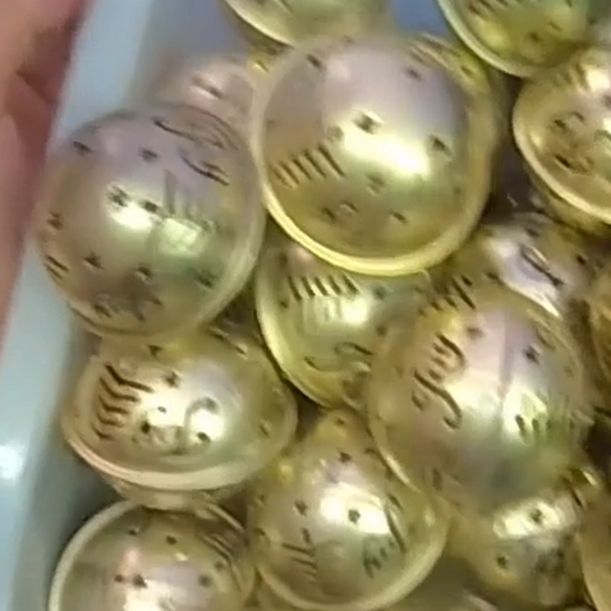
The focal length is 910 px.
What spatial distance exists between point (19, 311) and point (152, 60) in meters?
0.082

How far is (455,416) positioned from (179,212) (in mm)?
77

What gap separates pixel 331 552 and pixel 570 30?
158 millimetres

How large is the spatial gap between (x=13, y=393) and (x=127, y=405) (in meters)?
0.037

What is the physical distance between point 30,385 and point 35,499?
3.0 centimetres

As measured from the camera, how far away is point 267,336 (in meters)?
0.253

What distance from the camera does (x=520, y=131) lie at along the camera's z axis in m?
0.258

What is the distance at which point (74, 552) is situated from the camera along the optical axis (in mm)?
263

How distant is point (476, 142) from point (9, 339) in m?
0.142

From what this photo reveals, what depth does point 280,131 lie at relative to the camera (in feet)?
0.740

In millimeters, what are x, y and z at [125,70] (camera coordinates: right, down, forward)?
(-50, -66, 260)

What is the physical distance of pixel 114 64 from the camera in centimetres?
25.9

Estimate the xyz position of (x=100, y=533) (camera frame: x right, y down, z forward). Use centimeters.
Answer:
(-6.0, 6.7, 26.7)

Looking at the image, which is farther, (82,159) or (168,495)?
(168,495)

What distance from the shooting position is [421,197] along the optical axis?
0.211m

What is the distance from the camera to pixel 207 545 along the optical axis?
0.259 meters

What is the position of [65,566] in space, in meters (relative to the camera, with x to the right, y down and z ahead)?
(-0.068, 0.075, 0.261)

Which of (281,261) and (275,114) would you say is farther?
(281,261)

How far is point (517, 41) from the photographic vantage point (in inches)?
10.08

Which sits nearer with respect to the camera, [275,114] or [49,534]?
[275,114]

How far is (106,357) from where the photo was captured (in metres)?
0.238
